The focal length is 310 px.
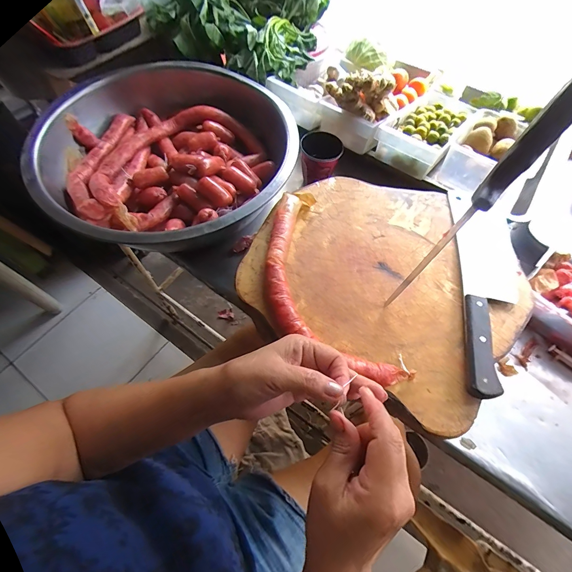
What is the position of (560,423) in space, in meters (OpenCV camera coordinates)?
(0.406, 0.203, 0.460)

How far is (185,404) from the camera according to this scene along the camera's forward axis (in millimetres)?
303

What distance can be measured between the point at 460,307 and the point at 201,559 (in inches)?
17.11

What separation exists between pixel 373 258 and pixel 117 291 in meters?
1.229

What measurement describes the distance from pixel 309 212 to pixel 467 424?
369 millimetres

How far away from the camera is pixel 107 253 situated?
4.211 feet

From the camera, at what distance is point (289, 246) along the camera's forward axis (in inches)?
18.11

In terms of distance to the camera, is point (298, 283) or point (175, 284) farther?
point (175, 284)

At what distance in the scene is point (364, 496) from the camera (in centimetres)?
21.4

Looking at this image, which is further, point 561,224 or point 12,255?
point 12,255

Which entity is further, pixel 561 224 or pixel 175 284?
pixel 175 284

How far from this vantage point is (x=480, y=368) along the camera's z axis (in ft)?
1.229

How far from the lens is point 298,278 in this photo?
1.502 feet

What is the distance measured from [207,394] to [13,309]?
1320mm

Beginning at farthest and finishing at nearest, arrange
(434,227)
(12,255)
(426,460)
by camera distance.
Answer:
(12,255), (426,460), (434,227)

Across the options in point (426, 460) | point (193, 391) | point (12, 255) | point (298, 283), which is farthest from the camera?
point (12, 255)

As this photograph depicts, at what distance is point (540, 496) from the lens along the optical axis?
16.28 inches

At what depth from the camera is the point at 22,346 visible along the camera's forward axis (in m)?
1.186

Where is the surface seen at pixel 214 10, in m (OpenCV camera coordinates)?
(-0.153, -0.595, 0.670)

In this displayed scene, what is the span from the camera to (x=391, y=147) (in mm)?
622

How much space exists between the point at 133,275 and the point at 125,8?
992 mm

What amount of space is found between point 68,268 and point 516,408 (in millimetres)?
1482

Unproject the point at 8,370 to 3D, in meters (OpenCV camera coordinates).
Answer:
(-0.995, 0.305, 1.116)
